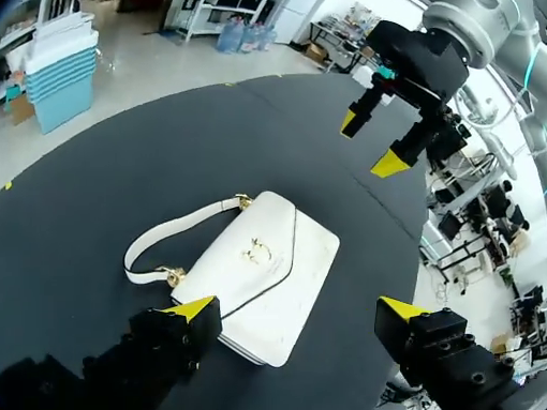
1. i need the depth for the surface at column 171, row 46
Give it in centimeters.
230.3 centimeters
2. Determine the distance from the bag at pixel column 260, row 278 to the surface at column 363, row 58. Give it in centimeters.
533.4 centimeters
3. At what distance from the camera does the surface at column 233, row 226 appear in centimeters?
26.3 centimeters
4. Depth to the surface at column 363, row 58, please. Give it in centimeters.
393.9 centimeters
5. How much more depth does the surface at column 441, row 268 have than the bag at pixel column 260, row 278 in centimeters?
160.9 centimeters
